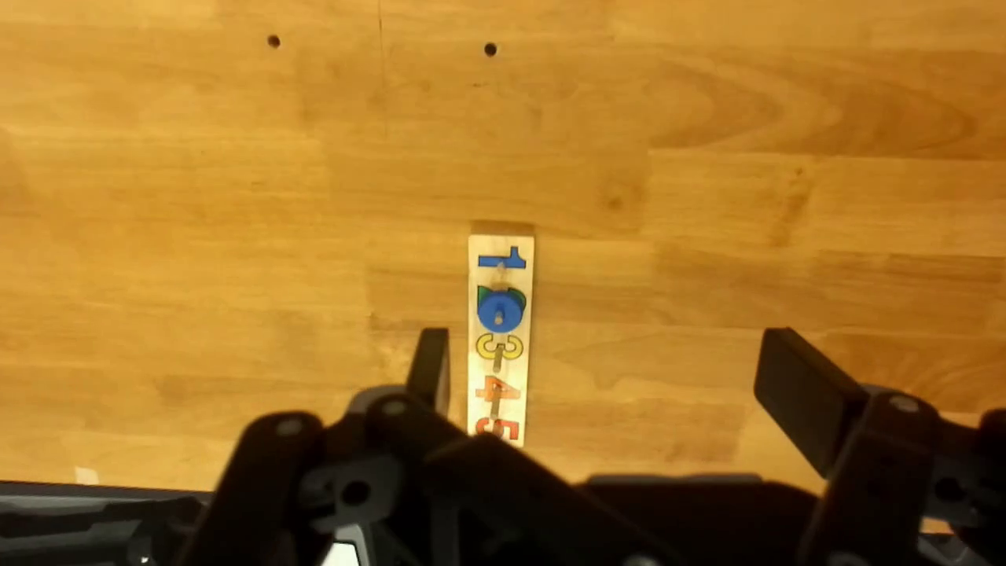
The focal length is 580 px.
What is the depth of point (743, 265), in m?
0.47
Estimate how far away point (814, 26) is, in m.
0.40
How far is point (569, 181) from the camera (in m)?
0.46
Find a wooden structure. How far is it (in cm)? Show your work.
Position in the image: (515, 368)
Edges: (468, 335), (529, 336)
Span in the image = √((529 − 468)² + (336 − 335)²) = 61 px
True span ≈ 5.5 cm
Distance from the camera = focal length × true span ÷ span in the image = 580 × 5.5 ÷ 61 = 52.3 cm
